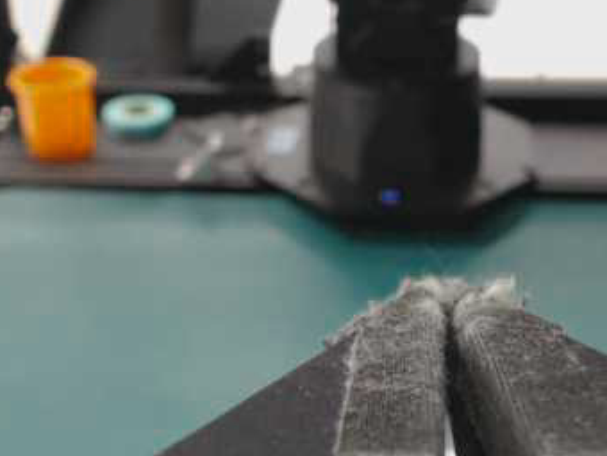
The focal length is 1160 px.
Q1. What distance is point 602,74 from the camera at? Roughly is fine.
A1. The camera is 100 centimeters from point 602,74.

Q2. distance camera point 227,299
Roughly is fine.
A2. 70 centimeters, roughly.

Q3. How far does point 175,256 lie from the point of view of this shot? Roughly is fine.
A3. Looks like 75 centimeters.

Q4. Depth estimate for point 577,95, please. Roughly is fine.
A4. I'd estimate 93 centimeters.

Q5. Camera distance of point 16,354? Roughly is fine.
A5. Somewhere near 65 centimeters.

